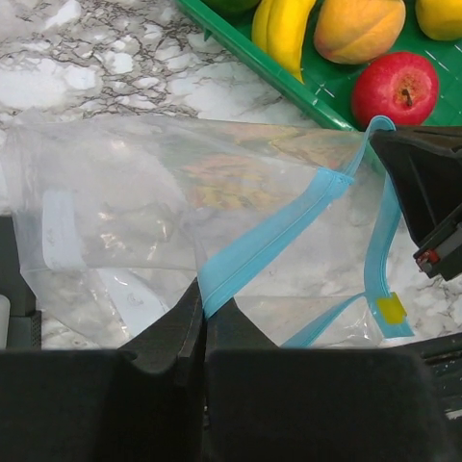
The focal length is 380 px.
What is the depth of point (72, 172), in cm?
38.3
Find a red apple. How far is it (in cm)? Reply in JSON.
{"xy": [397, 87], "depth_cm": 34.0}
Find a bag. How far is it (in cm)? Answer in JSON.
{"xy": [134, 206], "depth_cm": 37.8}
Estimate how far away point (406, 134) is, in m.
0.220
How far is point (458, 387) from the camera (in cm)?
44.4
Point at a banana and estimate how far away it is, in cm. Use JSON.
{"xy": [279, 21], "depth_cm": 32.9}
